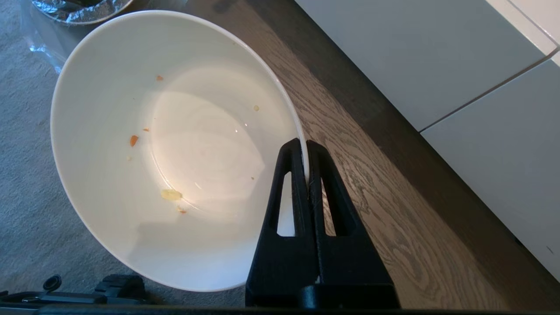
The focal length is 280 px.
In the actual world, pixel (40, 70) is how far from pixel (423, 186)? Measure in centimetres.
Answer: It comes to 103.4 centimetres.
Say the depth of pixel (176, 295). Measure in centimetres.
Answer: 60.0 centimetres or so.
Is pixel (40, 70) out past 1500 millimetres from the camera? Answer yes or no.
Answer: No.
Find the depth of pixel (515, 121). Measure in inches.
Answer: 15.3 inches, roughly.
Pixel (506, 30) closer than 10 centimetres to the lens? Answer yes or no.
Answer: No.
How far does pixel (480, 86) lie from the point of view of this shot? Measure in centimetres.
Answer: 39.8 centimetres from the camera.
